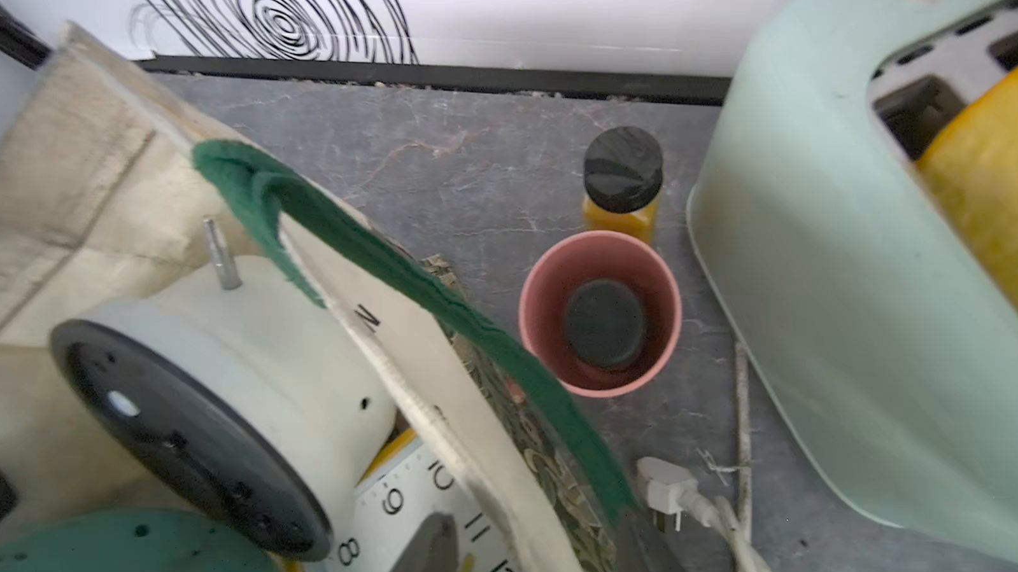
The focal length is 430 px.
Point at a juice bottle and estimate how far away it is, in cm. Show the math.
Position in the image: (621, 186)
Opposite edges: (582, 176), (662, 188)
Size in the image = √((662 − 582)² + (188 − 176)²) = 81 px
Physical size ≈ 4.2 cm
Distance from the camera = focal length × physical size / size in the image = 430 × 4.2 / 81 = 22.3 cm
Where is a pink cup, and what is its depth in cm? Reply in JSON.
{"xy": [601, 317], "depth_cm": 20.4}
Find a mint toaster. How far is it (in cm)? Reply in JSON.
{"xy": [862, 252], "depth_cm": 14.7}
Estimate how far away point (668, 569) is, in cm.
7.4
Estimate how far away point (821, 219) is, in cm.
15.9
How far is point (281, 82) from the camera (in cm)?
44.9
